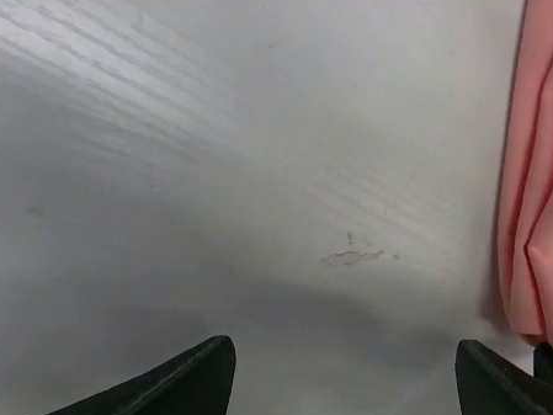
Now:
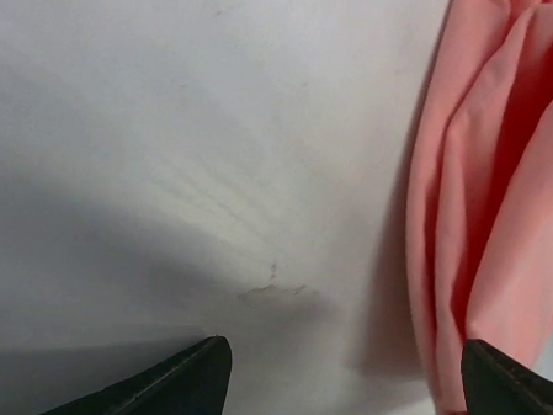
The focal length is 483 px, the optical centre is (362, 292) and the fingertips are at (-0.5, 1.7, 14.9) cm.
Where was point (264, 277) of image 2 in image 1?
[341, 244]
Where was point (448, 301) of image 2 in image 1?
[524, 243]
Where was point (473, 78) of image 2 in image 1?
out of view
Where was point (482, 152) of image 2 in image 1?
out of view
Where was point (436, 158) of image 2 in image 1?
[531, 119]
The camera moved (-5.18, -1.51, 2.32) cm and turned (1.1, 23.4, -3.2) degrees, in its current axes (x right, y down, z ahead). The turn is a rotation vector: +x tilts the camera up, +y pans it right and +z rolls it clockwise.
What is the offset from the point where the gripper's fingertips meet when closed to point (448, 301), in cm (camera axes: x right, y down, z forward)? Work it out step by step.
Same point in image 1: (524, 243)
Lens distortion: small
Corrected for the turn = (524, 243) rotated by (-1.1, -23.4, 3.2) degrees = (323, 258)
Parallax in x = 323 − 448 = -125 px
Pixels from centre = 323 − 362 = -39 px
Depth = (focal length × move right − pixels from centre × move ahead) ÷ parallax = (483 × (-5.18) − (-39) × 2.32) ÷ (-125) = (-2501.94 − (-90.48)) ÷ (-125) = -2411.46 ÷ (-125) = 19.3 cm
Right of the camera = (x − centre x) × depth ÷ focal length = (448 − 362) × 19.3 ÷ 483 = 3.4 cm
Down from the camera = (y − centre y) × depth ÷ focal length = (301 − 292) × 19.3 ÷ 483 = 0.4 cm
Offset = (right, down, depth) − fingertips = (3.4, 0.4, 19.3) − (-0.5, 1.7, 14.9) = (3.9, -1.3, 4.4) cm
If I closed now, would that point be between the fingertips? no
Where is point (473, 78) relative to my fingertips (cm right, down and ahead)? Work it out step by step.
Same point in image 1: out of view, so can't triangulate
Depth ≈ 20.1 cm
Right of the camera = (x − centre x) × depth ÷ focal length = (473 − 362) × 20.1 ÷ 483 = 4.6 cm
Down from the camera = (y − centre y) × depth ÷ focal length = (78 − 292) × 20.1 ÷ 483 = -8.9 cm
Offset = (right, down, depth) − fingertips = (4.6, -8.9, 20.1) − (-0.5, 1.7, 14.9) = (5.1, -10.6, 5.2) cm
If I closed now, would that point be between the fingertips? no
